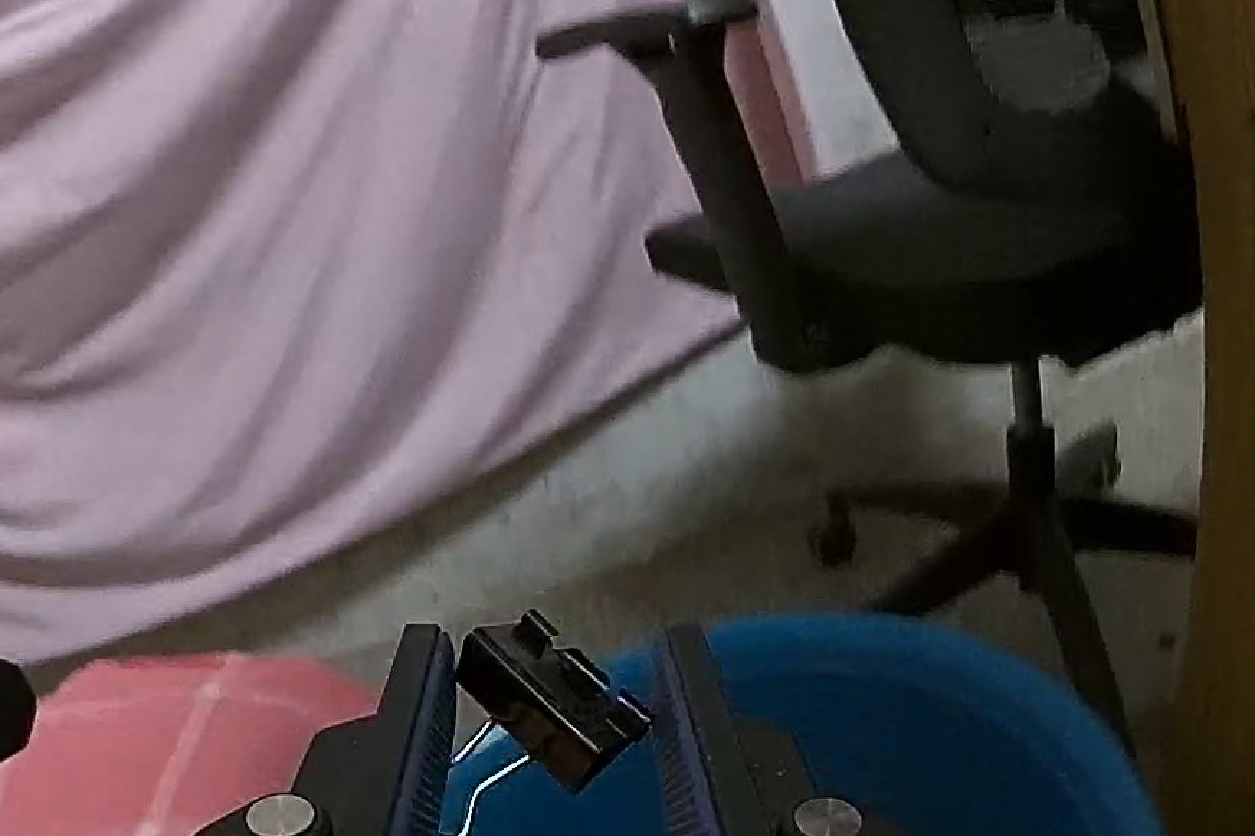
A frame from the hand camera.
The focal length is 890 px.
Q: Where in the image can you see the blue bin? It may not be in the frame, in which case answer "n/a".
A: column 908, row 687
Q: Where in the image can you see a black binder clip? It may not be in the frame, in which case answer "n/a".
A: column 554, row 723
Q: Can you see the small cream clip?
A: no
